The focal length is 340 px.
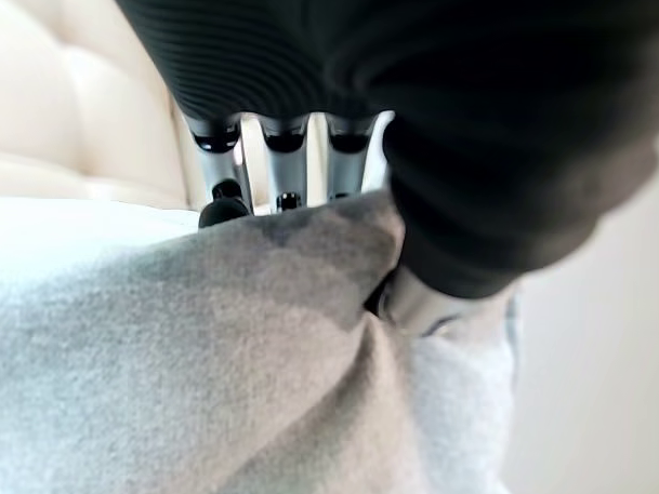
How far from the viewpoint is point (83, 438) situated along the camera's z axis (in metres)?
0.09

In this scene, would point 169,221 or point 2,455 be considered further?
point 169,221

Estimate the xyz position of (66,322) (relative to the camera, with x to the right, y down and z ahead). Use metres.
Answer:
(-0.073, 0.021, 0.097)

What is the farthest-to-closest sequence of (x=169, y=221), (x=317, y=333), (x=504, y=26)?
(x=169, y=221) > (x=317, y=333) > (x=504, y=26)

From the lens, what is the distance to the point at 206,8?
6.5 centimetres

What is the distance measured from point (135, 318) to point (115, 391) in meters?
0.02

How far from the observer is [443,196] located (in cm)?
6.6

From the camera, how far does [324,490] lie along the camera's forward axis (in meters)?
0.09

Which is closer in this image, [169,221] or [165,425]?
[165,425]

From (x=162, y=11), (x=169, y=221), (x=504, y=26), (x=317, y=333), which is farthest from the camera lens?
(x=169, y=221)

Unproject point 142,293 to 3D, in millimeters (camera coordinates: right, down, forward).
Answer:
(-55, 14, 102)

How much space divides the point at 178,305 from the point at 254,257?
26 millimetres

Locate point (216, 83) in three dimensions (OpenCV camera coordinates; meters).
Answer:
(-0.027, -0.040, 0.087)

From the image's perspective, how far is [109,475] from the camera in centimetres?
8.2

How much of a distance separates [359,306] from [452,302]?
0.03 m

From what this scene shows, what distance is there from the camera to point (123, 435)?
0.09 meters

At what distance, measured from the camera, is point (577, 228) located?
0.06 metres

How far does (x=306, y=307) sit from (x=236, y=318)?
0.02 meters

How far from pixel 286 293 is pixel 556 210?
2.79 inches

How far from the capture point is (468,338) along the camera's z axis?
0.371ft

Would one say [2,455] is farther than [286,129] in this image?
No

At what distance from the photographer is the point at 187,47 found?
7.6cm

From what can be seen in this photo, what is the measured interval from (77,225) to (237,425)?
0.11 m
